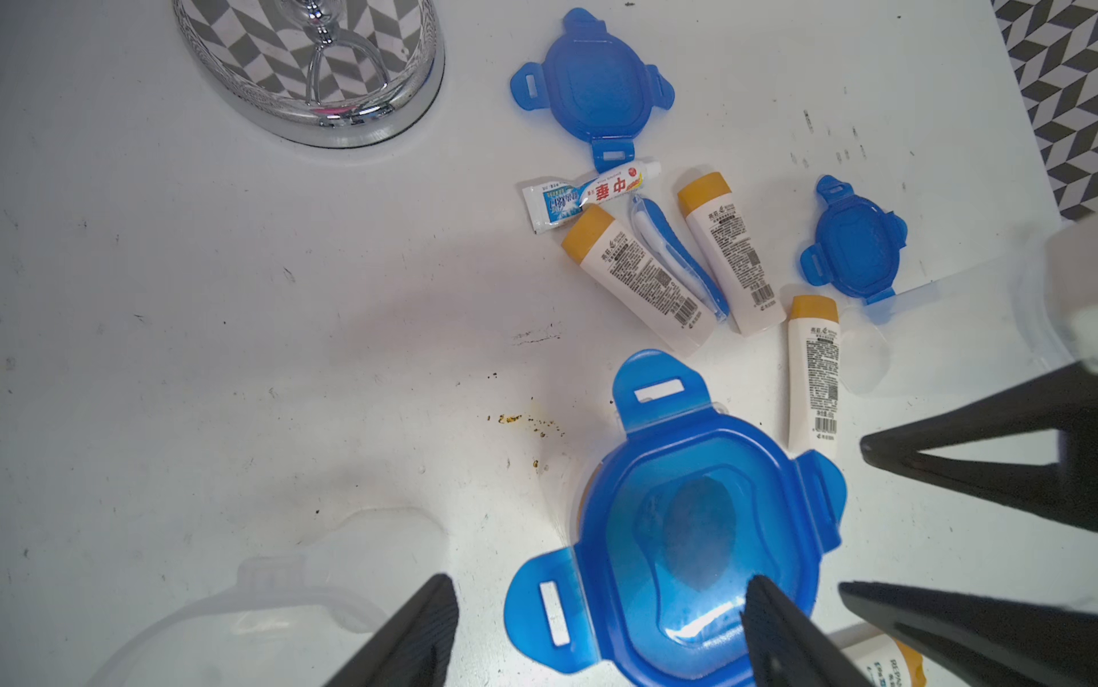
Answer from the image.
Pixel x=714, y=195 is 0.022 metres above the table.
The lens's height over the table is 0.265 metres.
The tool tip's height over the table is 0.166 metres.
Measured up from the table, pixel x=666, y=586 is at 0.141 metres.
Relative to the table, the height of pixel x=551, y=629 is 0.137 metres.
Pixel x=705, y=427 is 0.142 metres above the table.
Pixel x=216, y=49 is 0.019 metres above the table.
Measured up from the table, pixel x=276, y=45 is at 0.021 metres.
